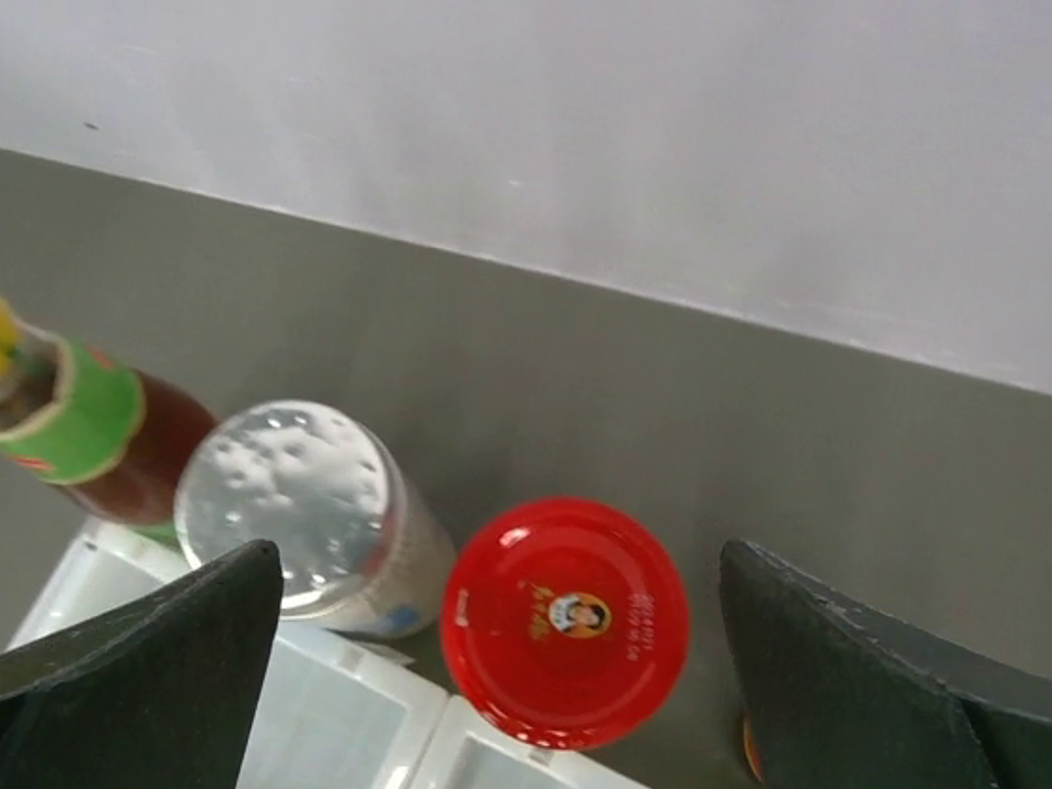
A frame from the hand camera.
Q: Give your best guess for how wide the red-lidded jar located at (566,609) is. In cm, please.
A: Close to 6.5 centimetres.
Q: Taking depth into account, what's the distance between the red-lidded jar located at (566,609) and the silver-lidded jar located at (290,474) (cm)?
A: Estimated: 8.1 centimetres.
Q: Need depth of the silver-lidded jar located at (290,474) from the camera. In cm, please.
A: About 19.3 centimetres.
